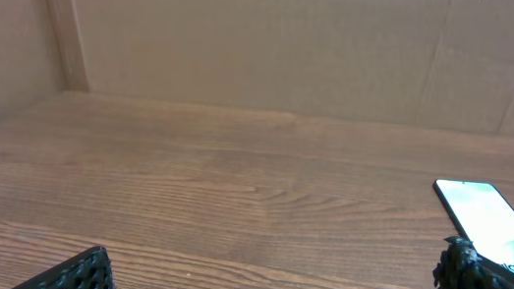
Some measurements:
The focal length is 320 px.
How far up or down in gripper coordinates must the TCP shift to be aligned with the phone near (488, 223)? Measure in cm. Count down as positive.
15.1
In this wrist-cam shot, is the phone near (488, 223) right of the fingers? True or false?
true
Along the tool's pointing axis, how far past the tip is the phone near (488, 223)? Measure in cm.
20.6
